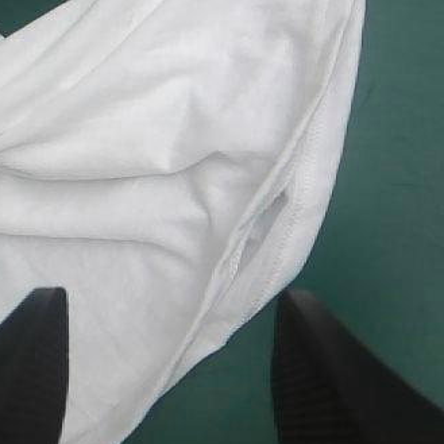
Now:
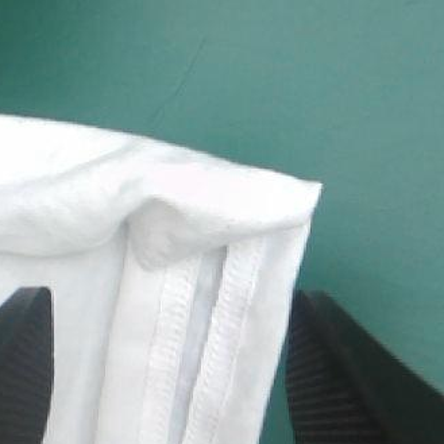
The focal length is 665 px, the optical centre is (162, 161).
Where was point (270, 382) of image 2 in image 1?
[356, 58]
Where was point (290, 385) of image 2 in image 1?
on the gripper
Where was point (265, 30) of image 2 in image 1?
out of view
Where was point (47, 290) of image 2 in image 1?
on the gripper
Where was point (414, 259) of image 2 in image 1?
out of view
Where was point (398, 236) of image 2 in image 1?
out of view
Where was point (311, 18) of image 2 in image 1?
out of view
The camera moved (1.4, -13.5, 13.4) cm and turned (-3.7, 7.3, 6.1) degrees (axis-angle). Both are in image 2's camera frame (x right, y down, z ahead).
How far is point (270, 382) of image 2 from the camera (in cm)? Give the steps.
In image 1: (356, 58)
Lens distortion: small
With the camera's turn undone = (356, 58) rotated by (3.7, -7.3, -6.1) degrees = (255, 2)
Disparity in y = 2 - 382 = -380 px
Pixels from centre = 2 - 161 = -159 px
Depth = (focal length * move down - pixels from centre * move ahead) / disparity = (665 * (-13.5) - (-159) * 13.4) / (-380) = (-8977.5 - (-2130.6)) / (-380) = -6846.9 / (-380) = 18.0 cm
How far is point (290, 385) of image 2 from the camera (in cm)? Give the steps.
In image 1: it moves with the camera, so can't triangulate
Depth by eye: about 11.8 cm
